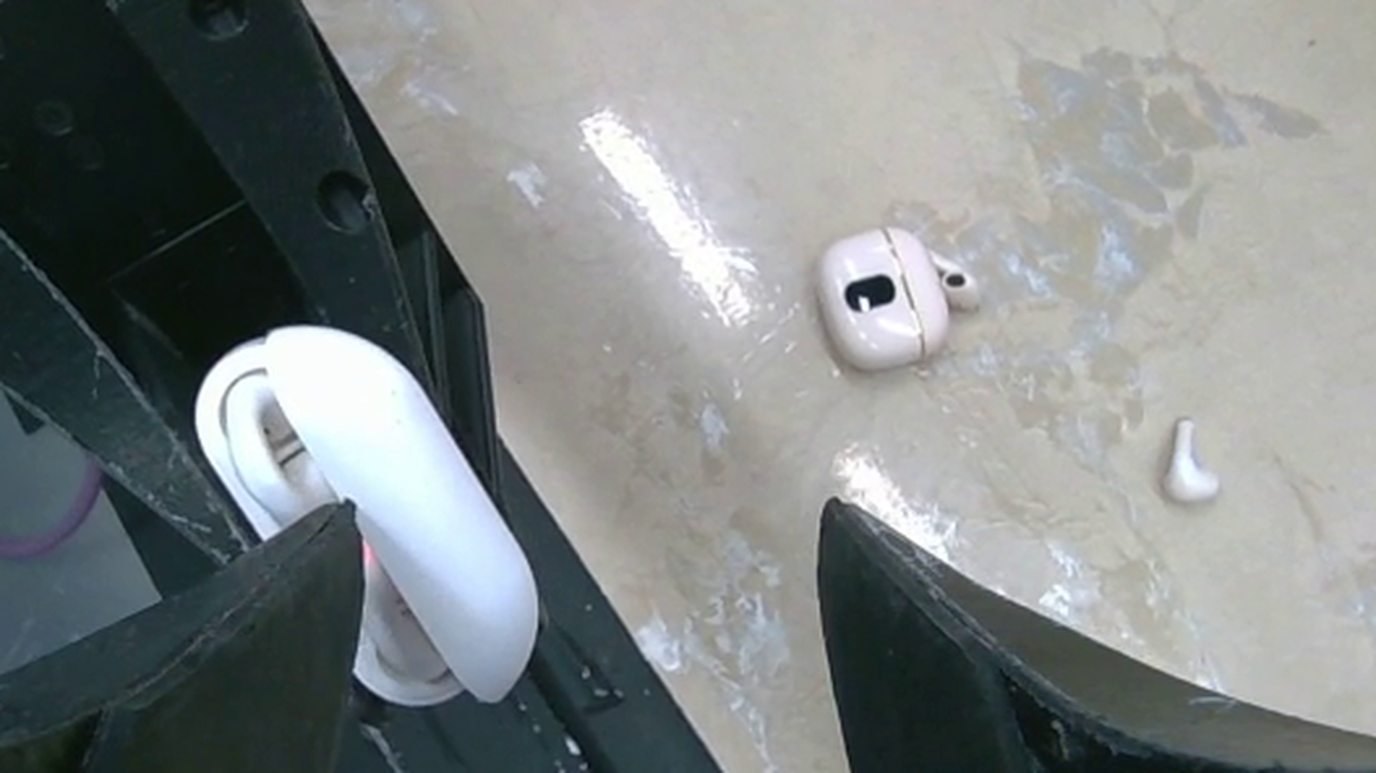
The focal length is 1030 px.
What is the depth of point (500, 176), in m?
0.44
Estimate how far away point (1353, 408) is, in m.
0.38
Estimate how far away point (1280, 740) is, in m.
0.06
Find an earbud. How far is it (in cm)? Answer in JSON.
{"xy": [1191, 484], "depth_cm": 37.0}
